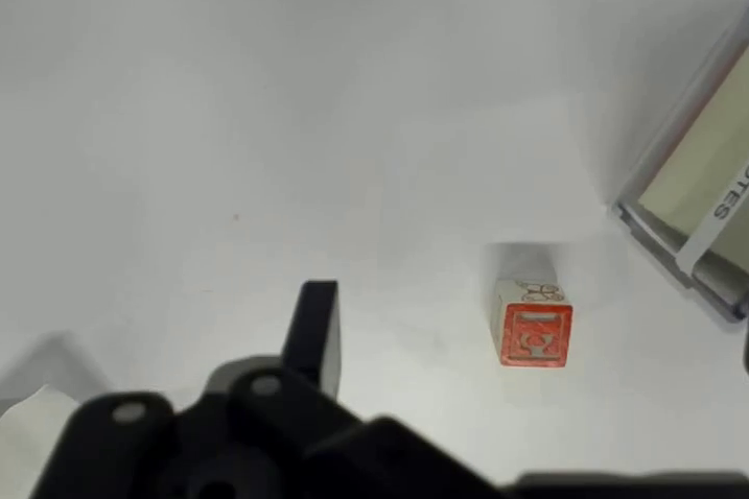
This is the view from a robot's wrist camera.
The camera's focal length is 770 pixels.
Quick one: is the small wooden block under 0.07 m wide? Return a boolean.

True

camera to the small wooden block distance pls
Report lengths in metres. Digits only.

0.33

